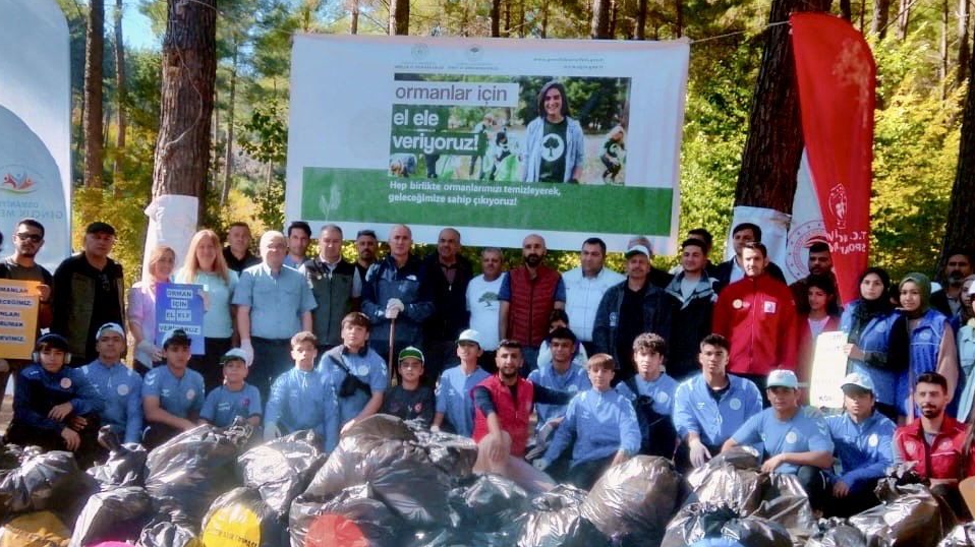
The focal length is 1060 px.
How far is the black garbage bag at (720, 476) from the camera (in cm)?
450.4
